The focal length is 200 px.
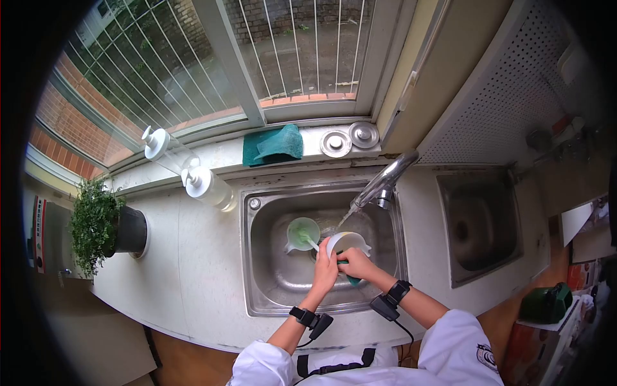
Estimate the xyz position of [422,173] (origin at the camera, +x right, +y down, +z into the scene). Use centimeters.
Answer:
(33.7, -9.5, 61.9)

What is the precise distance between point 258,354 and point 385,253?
0.533m

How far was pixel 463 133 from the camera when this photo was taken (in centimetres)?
38.6

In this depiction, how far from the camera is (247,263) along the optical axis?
1.812 feet

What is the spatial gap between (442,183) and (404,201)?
0.178 meters

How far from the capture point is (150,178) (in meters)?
0.516

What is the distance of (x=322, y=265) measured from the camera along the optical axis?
0.465 metres

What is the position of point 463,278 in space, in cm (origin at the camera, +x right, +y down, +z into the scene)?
(48.2, 27.0, 52.2)

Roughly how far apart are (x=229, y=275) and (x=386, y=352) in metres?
0.532

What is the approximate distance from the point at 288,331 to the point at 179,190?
62.4 cm

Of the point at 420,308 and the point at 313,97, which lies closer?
the point at 420,308

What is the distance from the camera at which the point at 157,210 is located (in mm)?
597

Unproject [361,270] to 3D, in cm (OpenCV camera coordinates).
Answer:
(8.7, 16.5, 44.3)

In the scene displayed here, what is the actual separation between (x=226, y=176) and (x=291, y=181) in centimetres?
22.0

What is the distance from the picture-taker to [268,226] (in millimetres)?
720

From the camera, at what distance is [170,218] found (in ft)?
1.925

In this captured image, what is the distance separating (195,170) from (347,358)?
24.30 inches

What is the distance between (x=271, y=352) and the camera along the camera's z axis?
0.284 m

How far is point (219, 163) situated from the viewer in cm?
51.6
